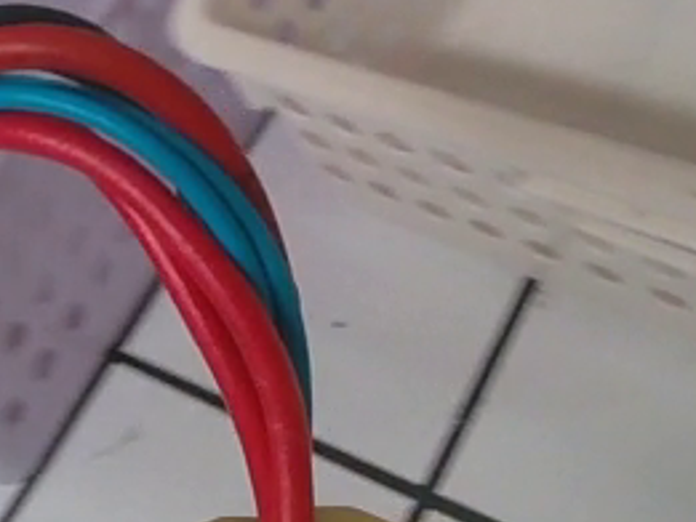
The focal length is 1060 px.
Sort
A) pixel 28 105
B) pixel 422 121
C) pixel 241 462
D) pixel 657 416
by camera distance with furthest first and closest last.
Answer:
pixel 241 462, pixel 657 416, pixel 422 121, pixel 28 105

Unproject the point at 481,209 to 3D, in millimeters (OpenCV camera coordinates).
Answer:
(30, -12, 241)

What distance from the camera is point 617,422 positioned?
24.1 cm

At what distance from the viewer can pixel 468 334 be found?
26.4cm

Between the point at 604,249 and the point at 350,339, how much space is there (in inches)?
2.97

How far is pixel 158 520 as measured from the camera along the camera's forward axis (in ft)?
0.86

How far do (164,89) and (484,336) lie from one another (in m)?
0.20

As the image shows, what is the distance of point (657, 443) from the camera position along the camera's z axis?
0.24 meters

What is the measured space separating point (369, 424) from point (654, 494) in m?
0.07

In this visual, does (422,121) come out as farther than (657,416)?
No

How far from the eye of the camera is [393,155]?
238 millimetres

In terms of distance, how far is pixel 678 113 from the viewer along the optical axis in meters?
0.28

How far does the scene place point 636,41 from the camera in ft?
0.95

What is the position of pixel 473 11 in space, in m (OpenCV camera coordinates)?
(0.037, -0.075, 0.314)

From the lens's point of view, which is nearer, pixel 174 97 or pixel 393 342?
pixel 174 97

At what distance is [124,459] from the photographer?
274mm

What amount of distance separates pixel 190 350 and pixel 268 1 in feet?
0.32

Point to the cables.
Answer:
(41,83)
